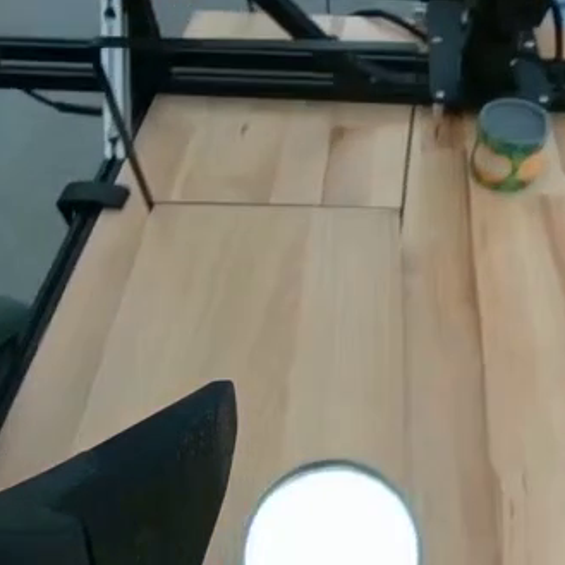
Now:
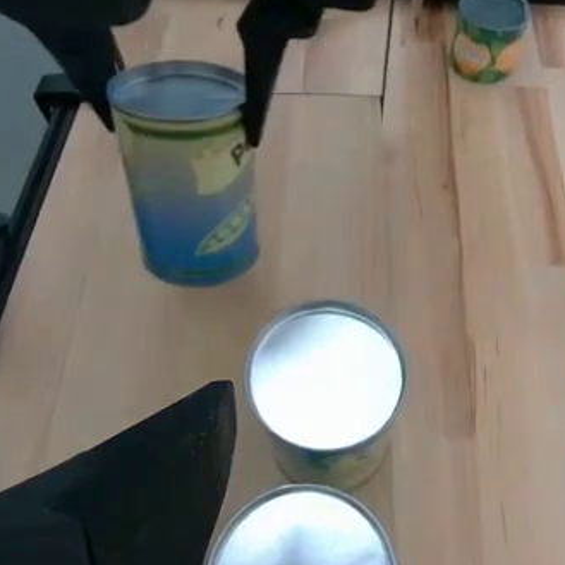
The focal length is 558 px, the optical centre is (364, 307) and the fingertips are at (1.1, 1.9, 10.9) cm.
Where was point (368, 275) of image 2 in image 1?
[386, 387]
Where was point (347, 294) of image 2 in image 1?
[361, 420]
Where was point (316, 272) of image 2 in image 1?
[329, 393]
